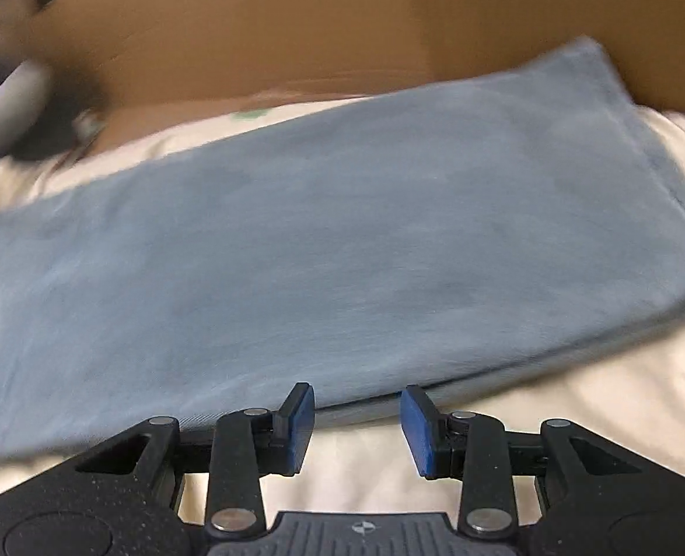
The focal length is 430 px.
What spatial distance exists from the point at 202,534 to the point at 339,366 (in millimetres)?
152

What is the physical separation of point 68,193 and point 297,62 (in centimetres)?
27.5

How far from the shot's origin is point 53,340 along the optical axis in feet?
0.961

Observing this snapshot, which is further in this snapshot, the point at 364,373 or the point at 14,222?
the point at 14,222

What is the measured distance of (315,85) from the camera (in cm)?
37.5

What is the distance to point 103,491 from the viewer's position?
0.057 metres

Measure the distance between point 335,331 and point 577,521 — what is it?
175 millimetres

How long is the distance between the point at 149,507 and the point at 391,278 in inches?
7.36

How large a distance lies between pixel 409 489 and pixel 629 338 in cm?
12.1

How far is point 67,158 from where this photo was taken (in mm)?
517

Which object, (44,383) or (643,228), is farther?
(44,383)

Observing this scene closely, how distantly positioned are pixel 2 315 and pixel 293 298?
0.330 metres

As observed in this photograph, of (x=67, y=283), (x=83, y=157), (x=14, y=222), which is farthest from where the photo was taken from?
(x=83, y=157)

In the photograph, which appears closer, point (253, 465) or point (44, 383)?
point (253, 465)

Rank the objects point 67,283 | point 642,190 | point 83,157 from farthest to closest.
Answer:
point 83,157 > point 67,283 > point 642,190

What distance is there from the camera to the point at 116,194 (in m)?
0.363

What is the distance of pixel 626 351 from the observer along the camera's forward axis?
17.1 cm

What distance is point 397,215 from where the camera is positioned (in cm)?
25.3

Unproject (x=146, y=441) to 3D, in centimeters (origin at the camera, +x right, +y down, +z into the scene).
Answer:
(-4.1, 3.4, 8.0)

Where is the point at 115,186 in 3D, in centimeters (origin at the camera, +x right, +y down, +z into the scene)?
(-21.7, -8.9, 37.0)

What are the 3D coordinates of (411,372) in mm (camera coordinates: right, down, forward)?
(30, 41, 186)

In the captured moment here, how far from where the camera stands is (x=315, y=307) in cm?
23.5

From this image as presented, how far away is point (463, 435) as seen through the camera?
0.302ft
